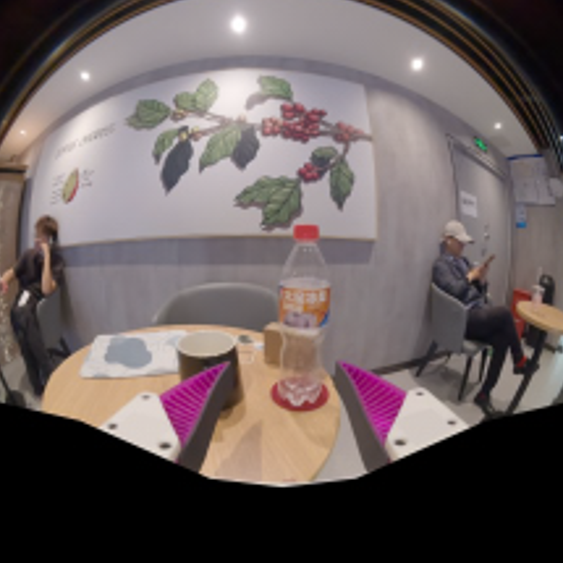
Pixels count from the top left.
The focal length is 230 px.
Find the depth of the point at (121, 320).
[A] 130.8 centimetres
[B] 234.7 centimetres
A

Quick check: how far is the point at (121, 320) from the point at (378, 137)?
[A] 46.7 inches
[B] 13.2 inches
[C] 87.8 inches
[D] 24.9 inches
C

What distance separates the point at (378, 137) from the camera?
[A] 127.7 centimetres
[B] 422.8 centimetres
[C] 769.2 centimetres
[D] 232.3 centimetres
A

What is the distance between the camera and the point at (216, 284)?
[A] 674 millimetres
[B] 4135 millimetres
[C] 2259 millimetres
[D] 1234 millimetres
D

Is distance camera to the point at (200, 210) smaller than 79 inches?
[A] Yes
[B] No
A

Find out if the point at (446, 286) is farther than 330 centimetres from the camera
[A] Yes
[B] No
B

